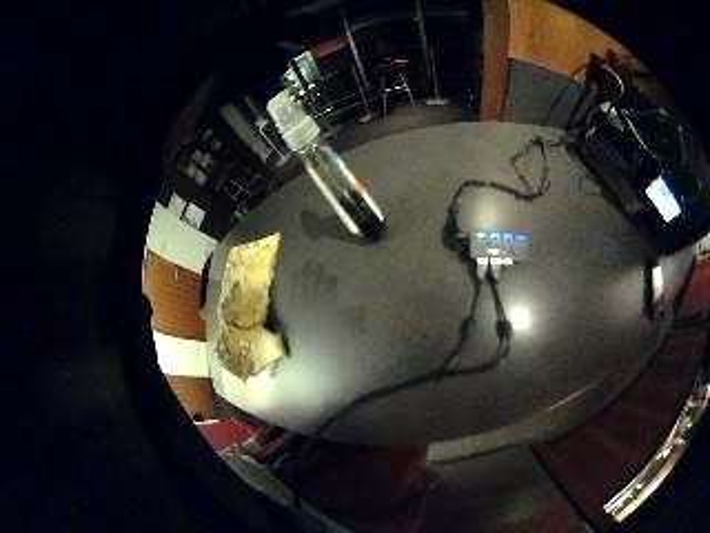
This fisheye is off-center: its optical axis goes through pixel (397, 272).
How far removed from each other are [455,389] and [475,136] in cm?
52.0

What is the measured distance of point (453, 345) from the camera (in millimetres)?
215

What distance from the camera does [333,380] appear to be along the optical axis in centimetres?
24.4

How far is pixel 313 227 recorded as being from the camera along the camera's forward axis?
0.35 m

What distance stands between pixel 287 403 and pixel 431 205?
498 millimetres

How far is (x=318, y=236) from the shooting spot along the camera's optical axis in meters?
0.34

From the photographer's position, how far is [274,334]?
0.940 feet

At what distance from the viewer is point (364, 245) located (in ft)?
0.98

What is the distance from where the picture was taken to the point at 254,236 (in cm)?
44.0

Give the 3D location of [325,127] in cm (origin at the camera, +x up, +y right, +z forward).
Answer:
(87.9, -43.7, 74.9)

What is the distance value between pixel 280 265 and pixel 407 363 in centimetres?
35.2

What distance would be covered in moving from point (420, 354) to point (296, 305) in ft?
0.84

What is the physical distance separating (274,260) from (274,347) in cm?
20.1

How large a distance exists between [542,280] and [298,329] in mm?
434

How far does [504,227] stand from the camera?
240mm

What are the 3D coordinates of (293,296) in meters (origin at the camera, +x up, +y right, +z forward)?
(-0.050, -0.215, 0.314)

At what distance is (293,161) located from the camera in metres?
0.80

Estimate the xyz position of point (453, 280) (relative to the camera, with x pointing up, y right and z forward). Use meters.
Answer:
(-0.012, 0.083, 0.240)

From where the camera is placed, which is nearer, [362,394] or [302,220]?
[362,394]

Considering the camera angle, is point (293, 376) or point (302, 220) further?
point (302, 220)

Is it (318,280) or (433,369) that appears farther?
(318,280)
